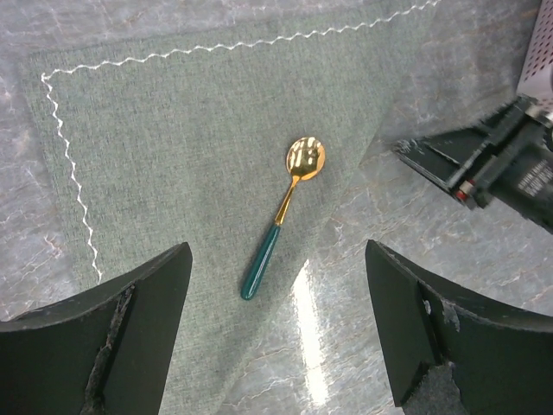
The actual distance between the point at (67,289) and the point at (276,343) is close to 215 mm.
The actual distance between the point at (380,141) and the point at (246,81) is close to 171 mm.
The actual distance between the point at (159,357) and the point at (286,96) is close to 321 mm.
